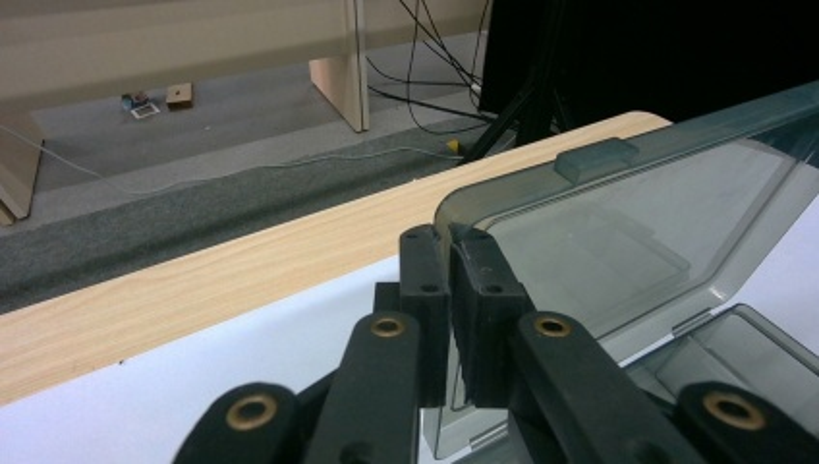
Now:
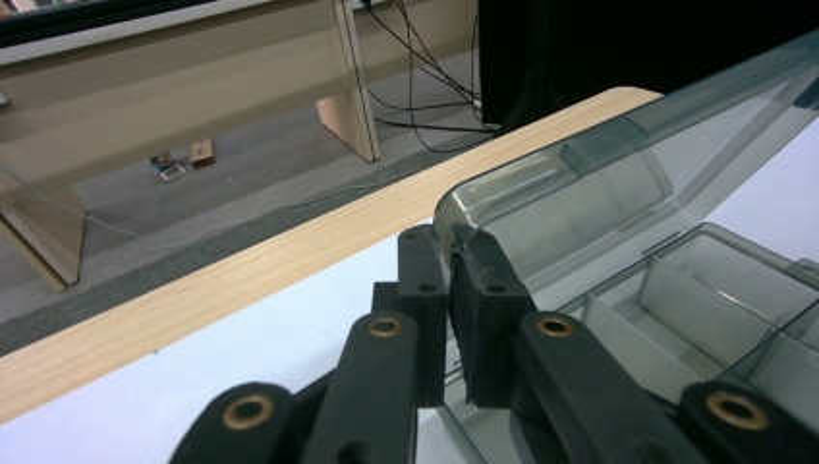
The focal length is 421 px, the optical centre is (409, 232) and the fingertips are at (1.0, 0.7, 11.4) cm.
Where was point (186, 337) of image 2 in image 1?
[158, 347]
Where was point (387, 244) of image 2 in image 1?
[389, 263]
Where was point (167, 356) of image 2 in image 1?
[134, 368]
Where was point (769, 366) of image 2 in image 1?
out of view
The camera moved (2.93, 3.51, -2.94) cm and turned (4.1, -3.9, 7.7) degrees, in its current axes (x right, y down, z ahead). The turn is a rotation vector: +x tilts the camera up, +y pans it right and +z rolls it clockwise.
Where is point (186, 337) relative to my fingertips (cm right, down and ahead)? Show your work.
In image 1: (158, 347)
Lens distortion: small
Corrected for the turn = (158, 347) rotated by (-4.1, 3.9, -7.7) degrees = (209, 406)
Parallax in y = 406 − 337 = 69 px
Pixels from centre = 406 − 232 = 174 px
Depth = (focal length × move down − pixels from centre × move ahead) ÷ parallax = (421 × 3.51 − 174 × (-2.94)) ÷ 69 = (1477.71 − (-511.56)) ÷ 69 = 1989.27 ÷ 69 = 28.8 cm
Right of the camera = (x − centre x) × depth ÷ focal length = (186 − 409) × 28.8 ÷ 421 = -15.3 cm
Down from the camera = (y − centre y) × depth ÷ focal length = (337 − 232) × 28.8 ÷ 421 = 7.2 cm
Offset = (right, down, depth) − fingertips = (-15.3, 7.2, 28.8) − (1.0, 0.7, 11.4) = (-16.3, 6.5, 17.4) cm
Is that point where the fingertips would close? no
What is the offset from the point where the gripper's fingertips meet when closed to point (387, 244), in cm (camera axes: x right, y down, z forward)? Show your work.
In image 1: (389, 263)
Lens distortion: small
Corrected for the turn = (389, 263) rotated by (-4.1, 3.9, -7.7) degrees = (424, 294)
Parallax in y = 294 − 244 = 50 px
Pixels from centre = 294 − 232 = 62 px
Depth = (focal length × move down − pixels from centre × move ahead) ÷ parallax = (421 × 3.51 − 62 × (-2.94)) ÷ 50 = (1477.71 − (-182.28)) ÷ 50 = 1659.99 ÷ 50 = 33.2 cm
Right of the camera = (x − centre x) × depth ÷ focal length = (387 − 409) × 33.2 ÷ 421 = -1.7 cm
Down from the camera = (y − centre y) × depth ÷ focal length = (244 − 232) × 33.2 ÷ 421 = 0.9 cm
Offset = (right, down, depth) − fingertips = (-1.7, 0.9, 33.2) − (1.0, 0.7, 11.4) = (-2.7, 0.2, 21.8) cm
Is that point where the fingertips would close? no
